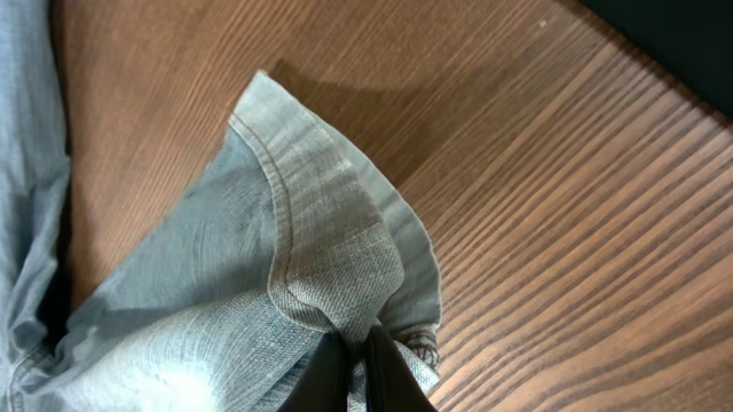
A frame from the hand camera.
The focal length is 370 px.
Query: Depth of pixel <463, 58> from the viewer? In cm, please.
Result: 17.4cm
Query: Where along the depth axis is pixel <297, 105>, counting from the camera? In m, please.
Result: 0.197m
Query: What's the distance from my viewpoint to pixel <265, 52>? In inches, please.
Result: 7.8in
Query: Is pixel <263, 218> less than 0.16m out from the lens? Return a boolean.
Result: false
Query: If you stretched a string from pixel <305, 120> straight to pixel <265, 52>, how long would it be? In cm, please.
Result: 4.4cm
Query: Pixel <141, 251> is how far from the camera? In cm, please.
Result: 25.9cm
